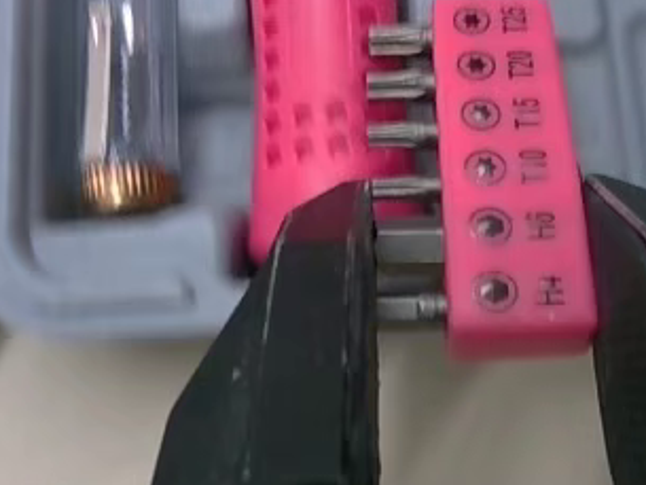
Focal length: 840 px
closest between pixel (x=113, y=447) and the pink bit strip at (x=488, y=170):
The pink bit strip at (x=488, y=170).
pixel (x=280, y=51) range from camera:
10.6 cm.
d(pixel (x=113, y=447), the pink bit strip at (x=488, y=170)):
6.8 cm.
